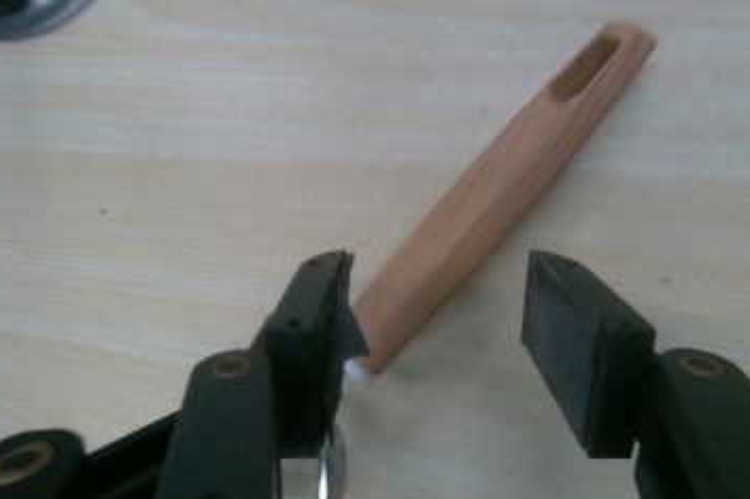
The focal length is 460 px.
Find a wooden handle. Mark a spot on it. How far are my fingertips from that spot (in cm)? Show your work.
Where the fingertips would meet: pixel (431, 281), depth ≈ 11.2 cm
Wooden handle: pixel (498, 200), depth ≈ 13.7 cm
Forward = object depth - fingertip depth = 13.7 - 11.2 = 2.5 cm
Right of the fingertips ≈ 2.2 cm
Down from the fingertips ≈ -2.2 cm
Distance = sqrt(forward^2 + right^2 + down^2) = sqrt(2.5^2 + 2.2^2 + (-2.2)^2) = 4.0 cm
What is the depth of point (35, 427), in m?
0.226
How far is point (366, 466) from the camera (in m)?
0.176
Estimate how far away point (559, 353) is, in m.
0.086
